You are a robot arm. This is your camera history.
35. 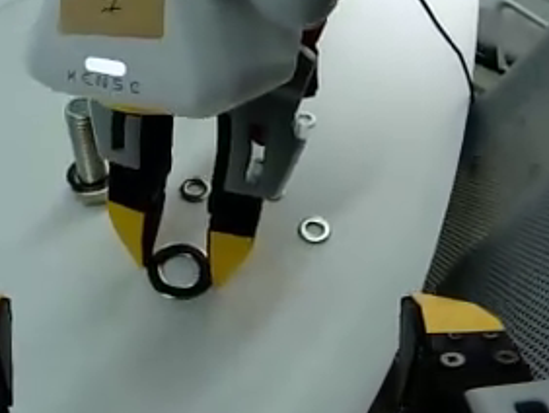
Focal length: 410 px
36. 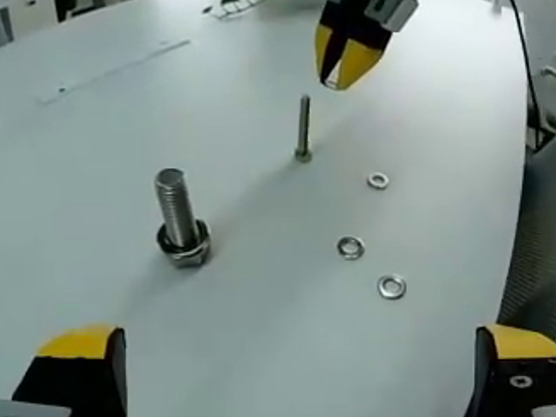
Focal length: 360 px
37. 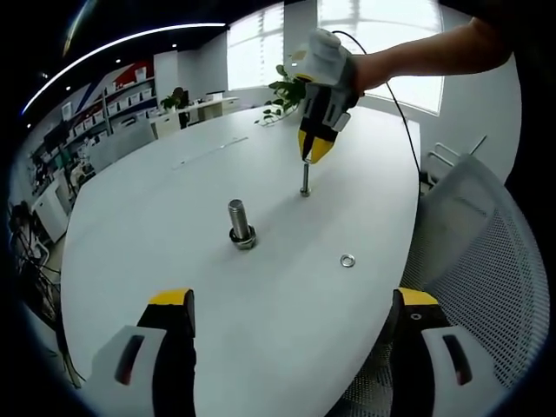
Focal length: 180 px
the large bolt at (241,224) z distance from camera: 216 mm
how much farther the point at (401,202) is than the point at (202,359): 195 mm
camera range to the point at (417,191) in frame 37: 353 mm
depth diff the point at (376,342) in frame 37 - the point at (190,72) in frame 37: -3092 mm
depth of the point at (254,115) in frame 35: 151 mm
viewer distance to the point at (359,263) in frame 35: 242 mm
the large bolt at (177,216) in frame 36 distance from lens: 212 mm
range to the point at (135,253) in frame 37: 217 mm
